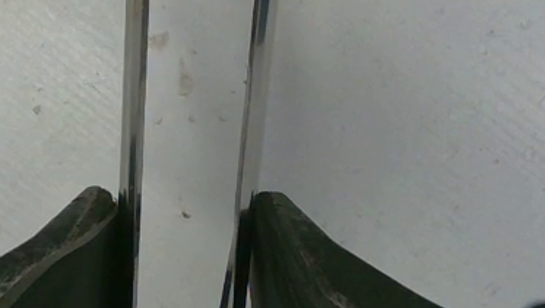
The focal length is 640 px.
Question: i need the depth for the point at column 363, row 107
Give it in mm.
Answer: It's roughly 208 mm from the lens.

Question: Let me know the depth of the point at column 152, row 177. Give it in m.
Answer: Roughly 0.209 m from the viewpoint.

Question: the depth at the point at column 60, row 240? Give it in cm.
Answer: Close to 10.3 cm.

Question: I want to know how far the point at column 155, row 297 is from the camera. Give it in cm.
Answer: The point at column 155, row 297 sits about 22.5 cm away.

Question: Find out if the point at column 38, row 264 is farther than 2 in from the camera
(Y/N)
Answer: Y

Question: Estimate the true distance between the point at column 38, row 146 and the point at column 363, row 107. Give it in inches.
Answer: Just about 4.2 in.

